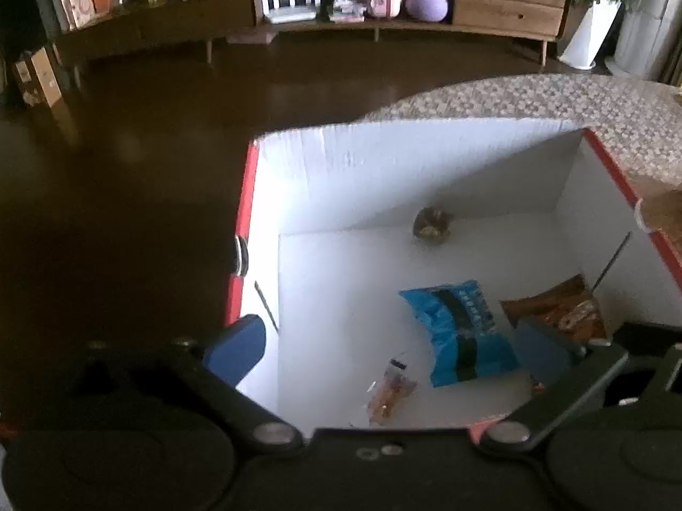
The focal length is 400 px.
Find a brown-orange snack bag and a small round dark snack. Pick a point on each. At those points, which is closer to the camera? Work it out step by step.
Brown-orange snack bag: pixel (563, 311), depth ≈ 24.9 cm
Small round dark snack: pixel (432, 224), depth ≈ 32.7 cm
Compare the depths: 24.9 < 32.7
Answer: brown-orange snack bag
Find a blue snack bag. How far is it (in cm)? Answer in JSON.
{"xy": [456, 333], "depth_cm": 25.4}
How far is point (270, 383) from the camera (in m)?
0.249
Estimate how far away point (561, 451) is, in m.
0.053
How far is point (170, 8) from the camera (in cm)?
134.1
